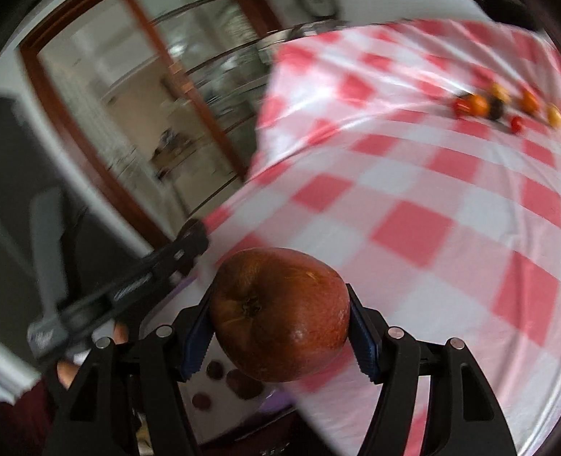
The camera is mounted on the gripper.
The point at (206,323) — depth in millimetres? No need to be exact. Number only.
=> 89
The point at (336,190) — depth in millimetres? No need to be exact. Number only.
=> 231
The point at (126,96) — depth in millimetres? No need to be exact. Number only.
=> 2744
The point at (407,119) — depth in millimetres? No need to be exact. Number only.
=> 280
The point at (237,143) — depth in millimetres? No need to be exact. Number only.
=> 1459
